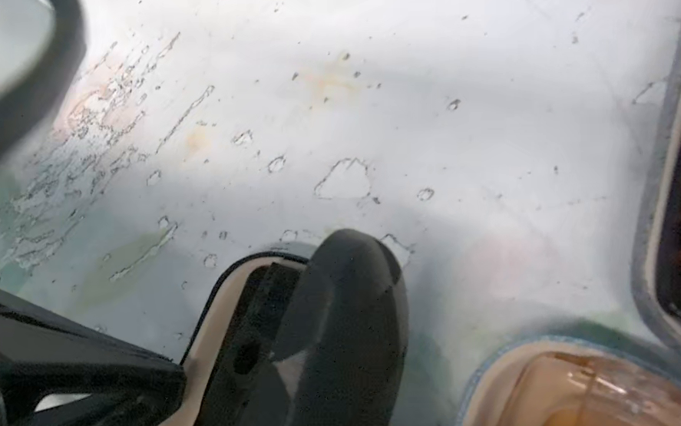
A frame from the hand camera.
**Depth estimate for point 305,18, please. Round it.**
11 in

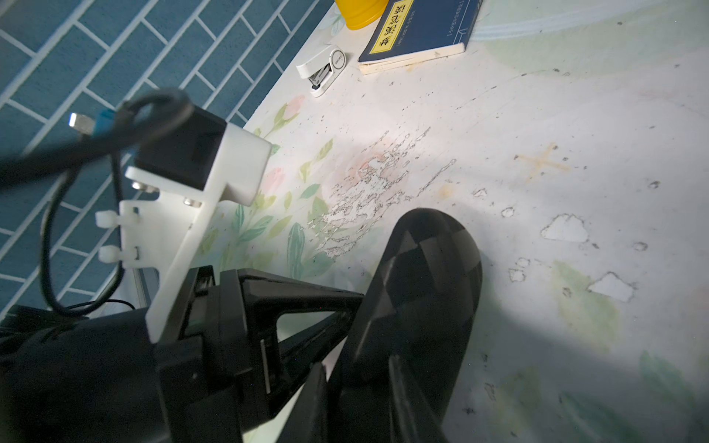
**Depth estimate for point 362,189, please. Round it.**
10 in

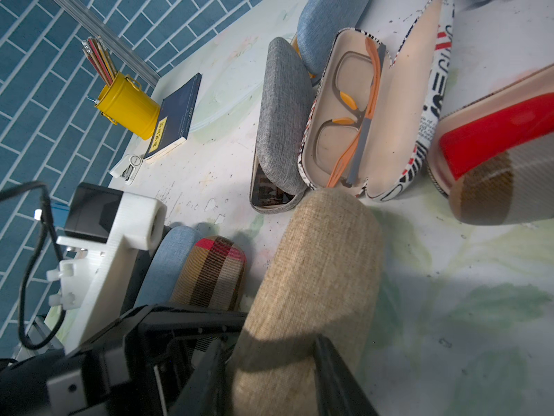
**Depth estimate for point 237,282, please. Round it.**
8 in

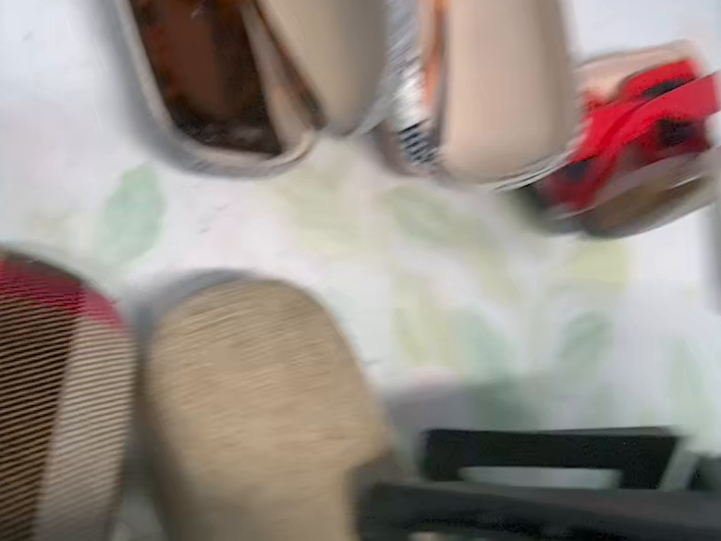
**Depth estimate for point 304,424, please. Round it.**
6 in

